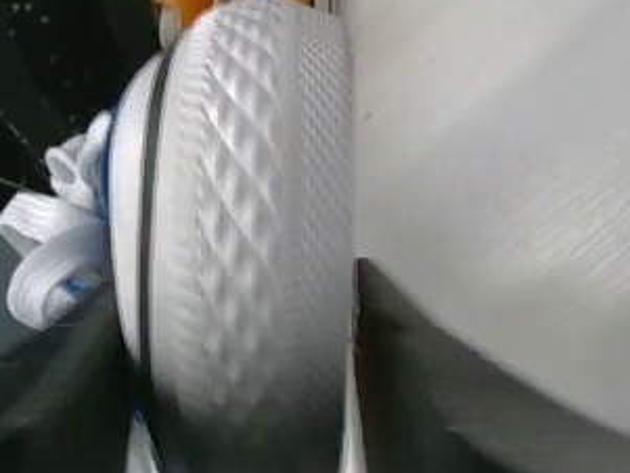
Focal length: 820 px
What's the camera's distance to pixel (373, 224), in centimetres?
Pixel (373, 224) lies at roughly 44.5 cm from the camera.

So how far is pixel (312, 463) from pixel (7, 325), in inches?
The 3D distance between pixel (312, 463) and pixel (7, 325) comes to 23.3 in.

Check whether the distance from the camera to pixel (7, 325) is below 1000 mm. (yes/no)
yes

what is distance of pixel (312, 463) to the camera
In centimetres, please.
In this image, the depth of pixel (312, 463) is roughly 10.4 cm.

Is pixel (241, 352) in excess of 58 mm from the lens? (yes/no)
yes

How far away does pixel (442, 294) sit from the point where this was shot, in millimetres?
Pixel (442, 294) sits 401 mm from the camera.

